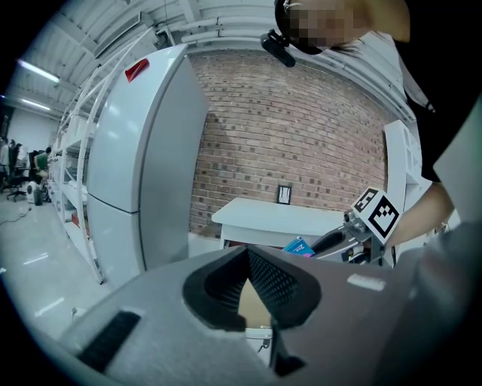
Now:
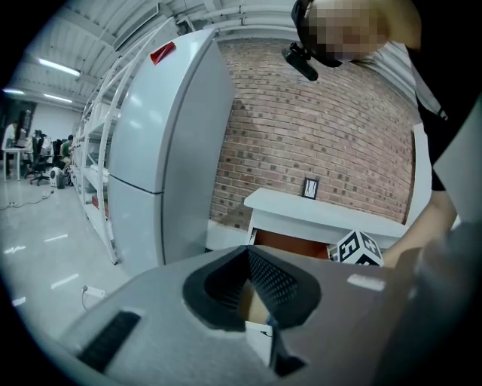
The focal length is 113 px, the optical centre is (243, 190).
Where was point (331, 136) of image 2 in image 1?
[302, 144]
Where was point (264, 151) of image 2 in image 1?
[238, 162]
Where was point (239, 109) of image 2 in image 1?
[213, 122]
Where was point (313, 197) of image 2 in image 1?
[288, 202]
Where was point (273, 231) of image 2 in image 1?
[244, 240]
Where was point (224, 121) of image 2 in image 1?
[198, 134]
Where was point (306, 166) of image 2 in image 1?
[279, 174]
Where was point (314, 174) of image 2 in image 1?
[287, 181]
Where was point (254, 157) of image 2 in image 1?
[229, 168]
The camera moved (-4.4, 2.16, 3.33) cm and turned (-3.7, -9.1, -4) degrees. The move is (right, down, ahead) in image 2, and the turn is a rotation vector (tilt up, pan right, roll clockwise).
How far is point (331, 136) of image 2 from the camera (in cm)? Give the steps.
In image 1: (302, 144)
Lens distortion: too large to triangulate
Depth by eye: about 72.2 cm
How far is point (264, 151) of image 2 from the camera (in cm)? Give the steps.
In image 1: (238, 162)
Lens distortion: small
With the camera's turn undone = (238, 162) rotated by (3.7, 9.1, 4) degrees = (258, 154)
Shift in x = 258 - 264 = -6 px, too small to triangulate
Depth by eye: about 84.1 cm
